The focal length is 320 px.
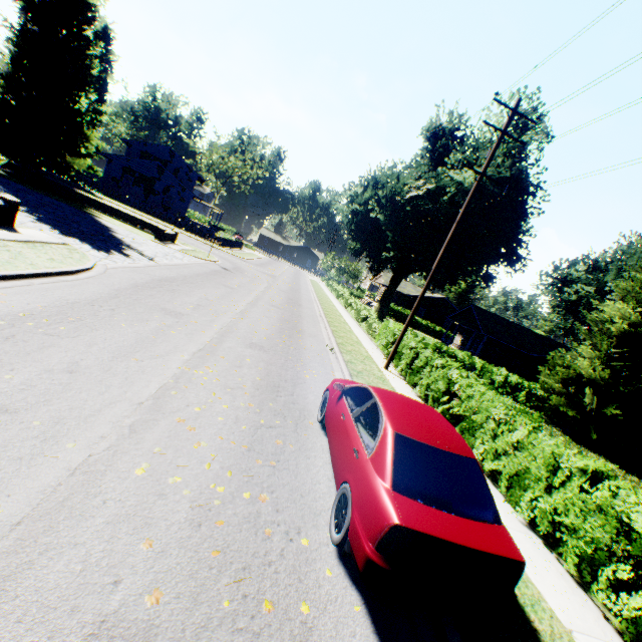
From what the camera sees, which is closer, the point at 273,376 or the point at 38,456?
the point at 38,456

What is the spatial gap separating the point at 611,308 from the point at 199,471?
22528 mm

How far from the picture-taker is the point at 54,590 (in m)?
2.49

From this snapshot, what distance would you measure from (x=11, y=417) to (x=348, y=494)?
13.6 feet

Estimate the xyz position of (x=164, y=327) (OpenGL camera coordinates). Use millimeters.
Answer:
(-4081, -169, -8344)

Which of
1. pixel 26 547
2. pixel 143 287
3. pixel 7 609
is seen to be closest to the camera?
pixel 7 609

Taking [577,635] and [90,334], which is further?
[90,334]

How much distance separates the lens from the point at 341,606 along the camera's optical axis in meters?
3.36

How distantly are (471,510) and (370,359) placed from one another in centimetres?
1122

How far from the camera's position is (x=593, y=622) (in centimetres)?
459

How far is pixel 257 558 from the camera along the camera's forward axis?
136 inches

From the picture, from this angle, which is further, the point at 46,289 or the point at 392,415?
the point at 46,289

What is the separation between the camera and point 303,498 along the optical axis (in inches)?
182

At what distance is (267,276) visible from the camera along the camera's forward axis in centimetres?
3136

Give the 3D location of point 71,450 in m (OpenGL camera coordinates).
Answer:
(-2.89, -1.51, -3.72)

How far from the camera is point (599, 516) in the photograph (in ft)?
17.6

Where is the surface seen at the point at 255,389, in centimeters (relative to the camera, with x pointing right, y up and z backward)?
(-147, -154, -720)

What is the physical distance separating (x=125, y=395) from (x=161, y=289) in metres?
7.28

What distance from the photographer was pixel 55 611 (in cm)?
238

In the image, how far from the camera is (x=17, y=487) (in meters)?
3.09

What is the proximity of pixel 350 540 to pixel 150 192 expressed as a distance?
49.4m

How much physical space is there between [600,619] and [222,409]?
261 inches

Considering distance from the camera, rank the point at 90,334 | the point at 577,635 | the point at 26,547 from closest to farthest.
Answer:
the point at 26,547
the point at 577,635
the point at 90,334
